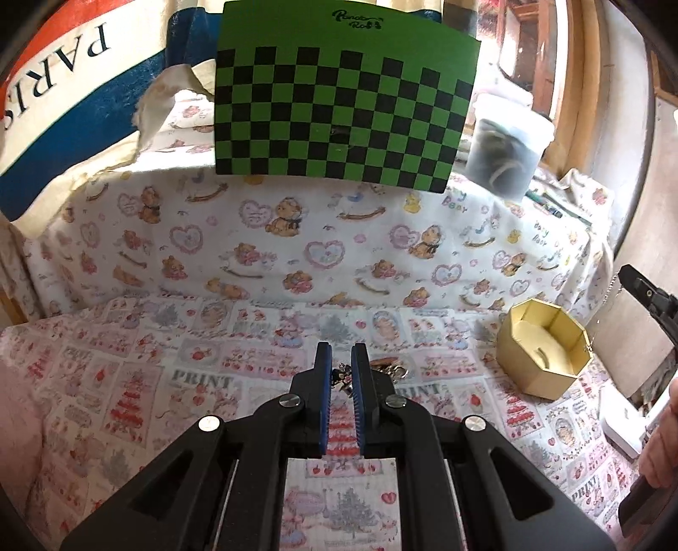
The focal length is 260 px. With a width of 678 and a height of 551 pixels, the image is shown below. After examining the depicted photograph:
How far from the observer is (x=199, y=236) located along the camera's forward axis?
0.21 meters

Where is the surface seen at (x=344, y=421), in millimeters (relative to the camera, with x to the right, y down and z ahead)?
(5, 104, 178)

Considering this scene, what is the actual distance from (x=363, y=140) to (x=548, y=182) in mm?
372

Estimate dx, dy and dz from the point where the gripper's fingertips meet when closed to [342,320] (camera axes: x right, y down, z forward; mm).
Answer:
(5, 2, 129)

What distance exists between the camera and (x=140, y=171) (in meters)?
0.17

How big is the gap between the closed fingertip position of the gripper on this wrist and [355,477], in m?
0.10

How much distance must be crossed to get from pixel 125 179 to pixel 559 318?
51.3cm

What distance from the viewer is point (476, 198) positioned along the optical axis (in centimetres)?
21.0

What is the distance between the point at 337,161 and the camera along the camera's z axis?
0.16 meters

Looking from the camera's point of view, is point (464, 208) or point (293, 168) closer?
point (293, 168)

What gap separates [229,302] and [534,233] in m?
0.34

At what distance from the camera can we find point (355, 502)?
0.416 feet

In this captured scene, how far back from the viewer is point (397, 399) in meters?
0.08

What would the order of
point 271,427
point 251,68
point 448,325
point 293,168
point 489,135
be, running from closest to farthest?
point 271,427 < point 251,68 < point 293,168 < point 489,135 < point 448,325

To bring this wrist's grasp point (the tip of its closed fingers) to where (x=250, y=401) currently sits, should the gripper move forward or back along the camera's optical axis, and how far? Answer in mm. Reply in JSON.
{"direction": "forward", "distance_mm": 44}

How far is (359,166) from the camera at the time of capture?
167 mm

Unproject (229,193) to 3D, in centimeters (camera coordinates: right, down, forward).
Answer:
(-8.8, -7.3, 19.0)

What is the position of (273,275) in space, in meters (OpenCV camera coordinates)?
(-0.061, -0.008, 0.247)

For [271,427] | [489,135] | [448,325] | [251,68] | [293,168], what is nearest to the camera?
[271,427]

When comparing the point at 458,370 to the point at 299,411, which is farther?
the point at 458,370

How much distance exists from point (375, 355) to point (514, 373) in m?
0.15

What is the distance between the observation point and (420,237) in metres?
0.23

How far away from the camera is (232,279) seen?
24.5 centimetres

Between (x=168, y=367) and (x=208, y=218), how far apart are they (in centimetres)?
13.4

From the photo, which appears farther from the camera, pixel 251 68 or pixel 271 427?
pixel 251 68

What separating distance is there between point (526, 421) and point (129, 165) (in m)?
0.45

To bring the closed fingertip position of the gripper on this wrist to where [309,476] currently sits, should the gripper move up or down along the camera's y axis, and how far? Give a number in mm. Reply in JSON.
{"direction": "down", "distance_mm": 94}
